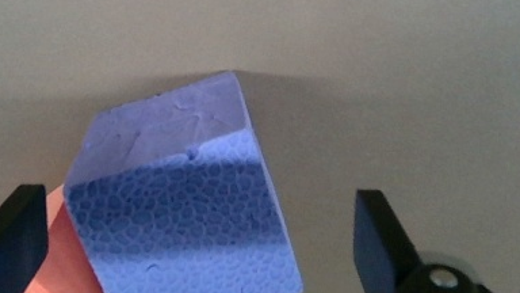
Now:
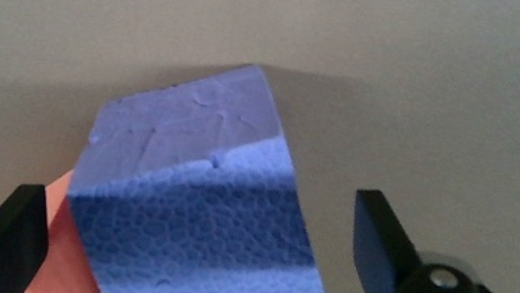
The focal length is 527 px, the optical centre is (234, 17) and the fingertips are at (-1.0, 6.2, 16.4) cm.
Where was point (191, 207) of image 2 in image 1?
[172, 197]
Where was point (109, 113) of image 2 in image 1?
[99, 122]
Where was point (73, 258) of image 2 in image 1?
[72, 252]
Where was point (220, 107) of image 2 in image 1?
[196, 109]
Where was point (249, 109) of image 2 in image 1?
[222, 108]
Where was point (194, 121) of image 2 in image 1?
[174, 123]
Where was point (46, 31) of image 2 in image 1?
[40, 52]
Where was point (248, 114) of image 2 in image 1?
[220, 113]
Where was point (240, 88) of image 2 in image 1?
[215, 92]
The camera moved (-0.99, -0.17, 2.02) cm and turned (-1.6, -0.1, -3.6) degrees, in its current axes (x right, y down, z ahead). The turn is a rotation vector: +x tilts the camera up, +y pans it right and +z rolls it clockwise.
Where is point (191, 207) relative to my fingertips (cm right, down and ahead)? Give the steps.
Same point in image 1: (172, 197)
Lens distortion: small
With the camera's turn undone = (172, 197) rotated by (1.6, 0.1, 3.6) degrees = (163, 177)
Shift in y = 177 − 207 = -30 px
Pixels from centre = 177 − 17 = 160 px
Depth = (focal length × move down − pixels from centre × move ahead) ÷ shift = (527 × (-0.17) − 160 × 2.02) ÷ (-30) = (-89.59 − 323.2) ÷ (-30) = -412.79 ÷ (-30) = 13.8 cm
Right of the camera = (x − centre x) × depth ÷ focal length = (191 − 234) × 13.8 ÷ 527 = -1.1 cm
Down from the camera = (y − centre y) × depth ÷ focal length = (207 − 17) × 13.8 ÷ 527 = 5.0 cm
Offset = (right, down, depth) − fingertips = (-1.1, 5.0, 13.8) − (-1.0, 6.2, 16.4) = (-0.1, -1.2, -2.6) cm
Between the fingers? maybe
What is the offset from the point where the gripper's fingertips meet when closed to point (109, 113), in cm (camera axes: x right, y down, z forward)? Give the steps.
Same point in image 1: (99, 122)
Lens distortion: small
With the camera's turn undone = (99, 122) rotated by (1.6, 0.1, 3.6) degrees = (95, 98)
Shift in y = 98 − 113 = -15 px
Pixels from centre = 98 − 17 = 81 px
Depth = (focal length × move down − pixels from centre × move ahead) ÷ shift = (527 × (-0.17) − 81 × 2.02) ÷ (-15) = (-89.59 − 163.62) ÷ (-15) = -253.21 ÷ (-15) = 16.9 cm
Right of the camera = (x − centre x) × depth ÷ focal length = (109 − 234) × 16.9 ÷ 527 = -4.0 cm
Down from the camera = (y − centre y) × depth ÷ focal length = (113 − 17) × 16.9 ÷ 527 = 3.1 cm
Offset = (right, down, depth) − fingertips = (-4.0, 3.1, 16.9) − (-1.0, 6.2, 16.4) = (-3.0, -3.1, 0.5) cm
Between the fingers? no
